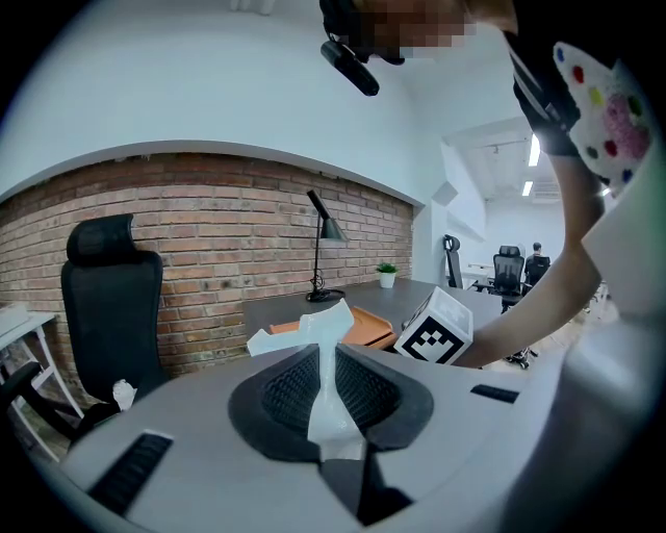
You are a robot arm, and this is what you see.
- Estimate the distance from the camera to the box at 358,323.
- ~36.5 cm
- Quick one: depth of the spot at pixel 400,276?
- ~138.4 cm
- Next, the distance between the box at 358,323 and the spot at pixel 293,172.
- ~80.5 cm
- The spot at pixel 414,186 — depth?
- ~118.5 cm
